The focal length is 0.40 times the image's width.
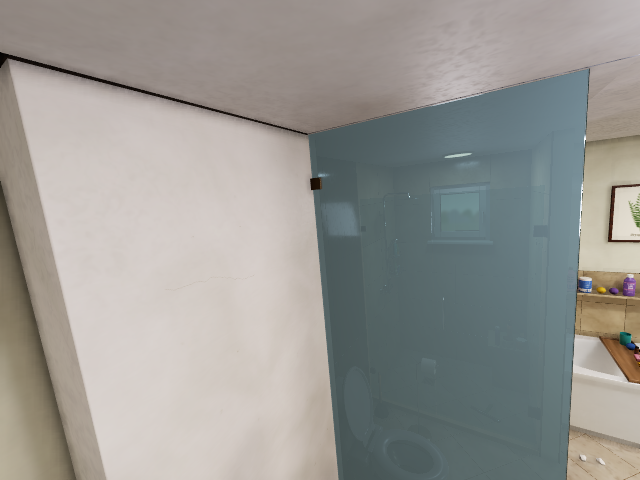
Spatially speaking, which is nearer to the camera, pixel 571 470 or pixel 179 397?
pixel 179 397

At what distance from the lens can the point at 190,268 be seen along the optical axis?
0.782 m

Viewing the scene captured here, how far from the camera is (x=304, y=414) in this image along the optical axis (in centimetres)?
126.4

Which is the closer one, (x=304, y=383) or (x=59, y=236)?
(x=59, y=236)

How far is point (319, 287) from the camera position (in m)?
1.365

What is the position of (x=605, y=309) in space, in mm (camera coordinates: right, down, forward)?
(2671, 650, 2586)

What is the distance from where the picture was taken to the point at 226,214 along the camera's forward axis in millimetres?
886

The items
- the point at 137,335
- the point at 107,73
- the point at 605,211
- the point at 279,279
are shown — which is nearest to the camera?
the point at 107,73

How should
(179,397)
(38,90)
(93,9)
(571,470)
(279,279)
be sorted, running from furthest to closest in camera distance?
1. (571,470)
2. (279,279)
3. (179,397)
4. (38,90)
5. (93,9)

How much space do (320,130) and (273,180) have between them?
338 mm

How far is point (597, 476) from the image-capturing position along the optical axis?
76.44 inches

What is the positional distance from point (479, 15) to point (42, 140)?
83.2 cm

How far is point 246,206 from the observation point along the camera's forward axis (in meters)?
0.957

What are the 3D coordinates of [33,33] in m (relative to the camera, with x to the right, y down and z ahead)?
(-0.447, -0.322, 0.431)

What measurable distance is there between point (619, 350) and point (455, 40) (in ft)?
10.772

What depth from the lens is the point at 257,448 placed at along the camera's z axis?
1011 mm

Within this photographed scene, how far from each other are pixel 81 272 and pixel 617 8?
1144mm

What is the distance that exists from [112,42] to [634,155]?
355.3 cm

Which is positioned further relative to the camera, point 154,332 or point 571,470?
point 571,470

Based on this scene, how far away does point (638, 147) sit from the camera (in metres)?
2.310

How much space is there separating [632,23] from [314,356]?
1.422 m

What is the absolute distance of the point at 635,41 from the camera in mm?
632

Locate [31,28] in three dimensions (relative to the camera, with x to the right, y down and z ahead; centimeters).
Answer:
(-43.8, -32.1, 42.0)
